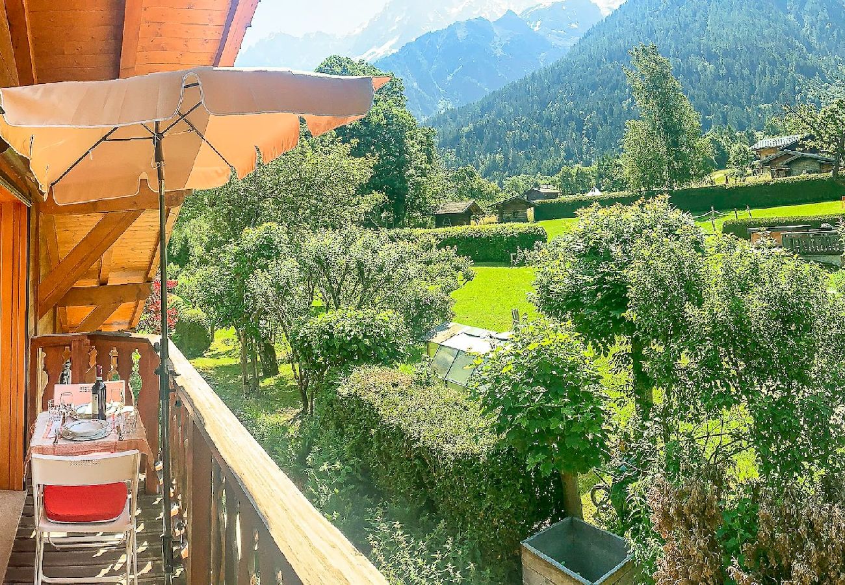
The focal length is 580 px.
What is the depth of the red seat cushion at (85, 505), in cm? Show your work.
Edges: (43, 505), (126, 501)
Actual size ≈ 39.7 cm
Size in pixels = √((126 − 43)² + (505 − 501)²) = 83 px
Depth = focal length × actual size / size in pixels = 580 × 39.7 / 83 = 277.4 cm
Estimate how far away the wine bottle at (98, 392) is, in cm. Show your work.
Edges: (98, 364), (98, 419)
Actual size ≈ 31.7 cm
Size in pixels = 419 − 364 = 55 px
Depth = focal length × actual size / size in pixels = 580 × 31.7 / 55 = 334.3 cm
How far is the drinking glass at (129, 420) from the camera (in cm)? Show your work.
Edges: (129, 406), (130, 433)
Actual size ≈ 16.2 cm
Size in pixels = √((130 − 129)² + (433 − 406)²) = 27 px
Depth = focal length × actual size / size in pixels = 580 × 16.2 / 27 = 348.0 cm
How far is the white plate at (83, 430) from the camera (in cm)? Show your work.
Edges: (62, 430), (109, 429)
Actual size ≈ 25.9 cm
Size in pixels = √((109 − 62)² + (430 − 429)²) = 47 px
Depth = focal length × actual size / size in pixels = 580 × 25.9 / 47 = 319.6 cm
